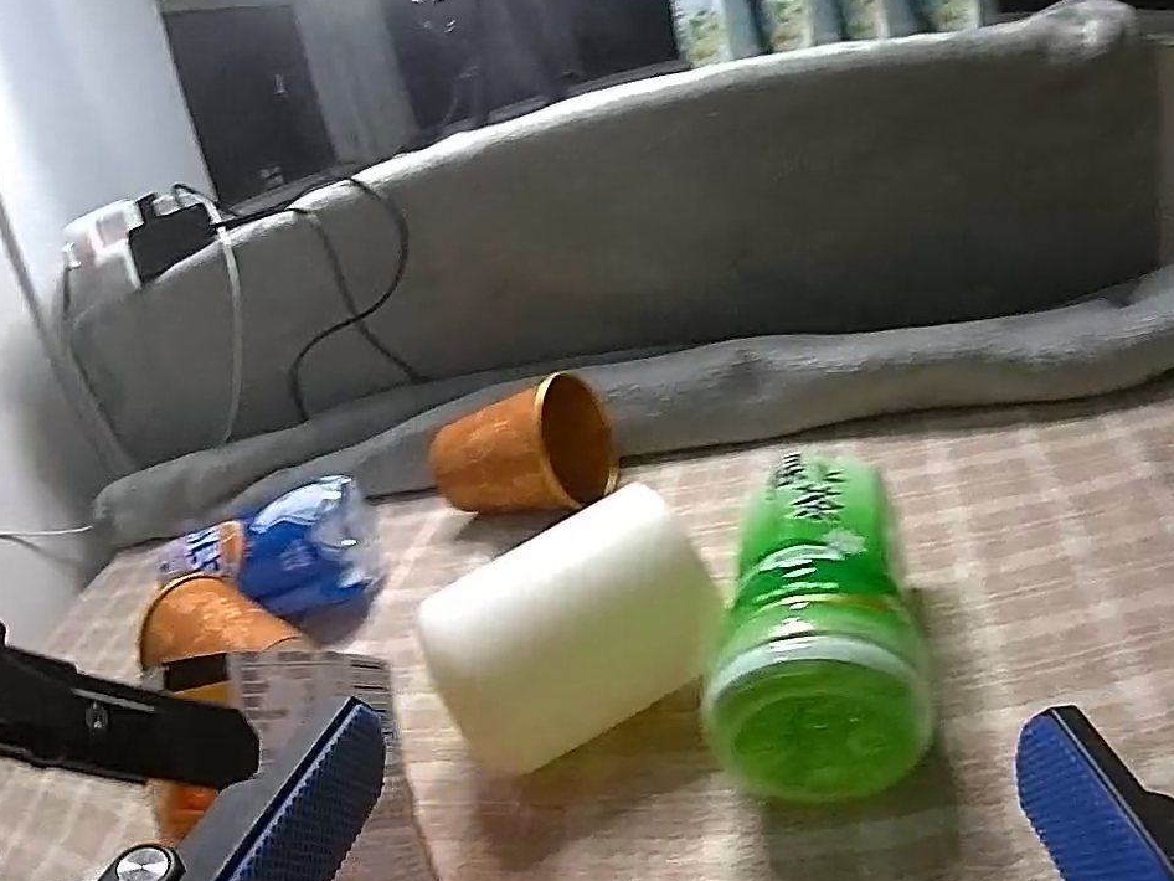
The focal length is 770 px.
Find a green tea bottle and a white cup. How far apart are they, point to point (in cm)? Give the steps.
Green tea bottle: at (822, 650), depth: about 18.1 cm
White cup: at (567, 632), depth: about 22.3 cm
Gap across the image: about 6.9 cm
Depth gap = 22.3 - 18.1 = 4.2 cm
Straight-line distance = sqrt(gap across the image^2 + depth gap^2) = sqrt(6.9^2 + 4.2^2) = 8.1 cm
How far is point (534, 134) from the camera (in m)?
0.381
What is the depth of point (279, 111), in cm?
91.9
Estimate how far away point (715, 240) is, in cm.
39.9
